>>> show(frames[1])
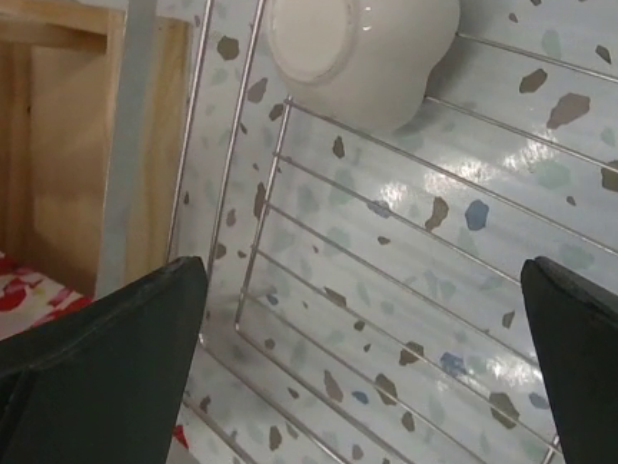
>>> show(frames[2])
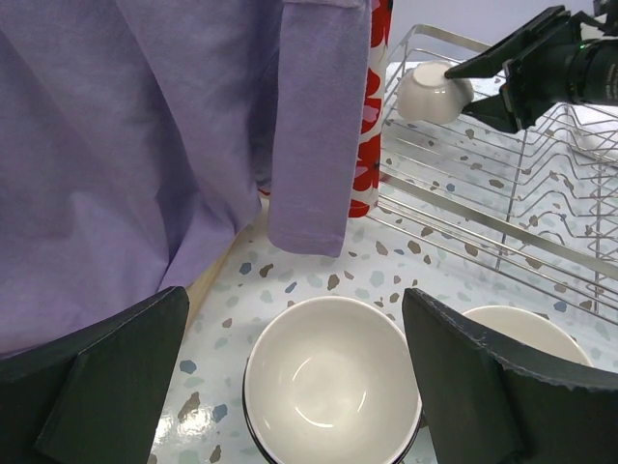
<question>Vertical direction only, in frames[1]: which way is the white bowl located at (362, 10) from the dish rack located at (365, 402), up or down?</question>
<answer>up</answer>
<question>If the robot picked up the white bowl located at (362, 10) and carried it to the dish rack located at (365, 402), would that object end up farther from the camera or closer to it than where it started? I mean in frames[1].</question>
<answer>farther</answer>
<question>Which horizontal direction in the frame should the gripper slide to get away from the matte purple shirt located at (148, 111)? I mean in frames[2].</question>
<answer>right</answer>
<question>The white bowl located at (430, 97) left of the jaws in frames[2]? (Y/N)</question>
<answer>N</answer>
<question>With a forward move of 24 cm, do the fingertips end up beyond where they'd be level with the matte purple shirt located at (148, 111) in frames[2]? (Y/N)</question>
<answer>Y</answer>
